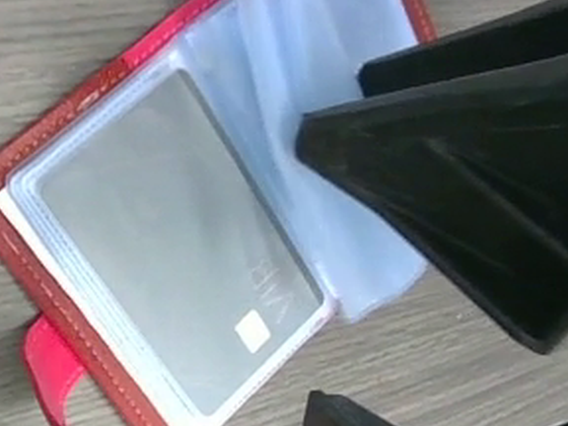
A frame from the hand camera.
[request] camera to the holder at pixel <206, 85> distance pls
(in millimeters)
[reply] 240 mm
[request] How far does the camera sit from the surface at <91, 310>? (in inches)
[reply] 8.8 in
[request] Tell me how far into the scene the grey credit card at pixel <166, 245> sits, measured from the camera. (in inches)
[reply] 9.2 in
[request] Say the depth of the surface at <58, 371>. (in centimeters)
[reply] 22.0 cm
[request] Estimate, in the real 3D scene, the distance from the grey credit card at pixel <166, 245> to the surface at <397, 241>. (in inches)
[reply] 3.5 in
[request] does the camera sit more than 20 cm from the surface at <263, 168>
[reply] Yes
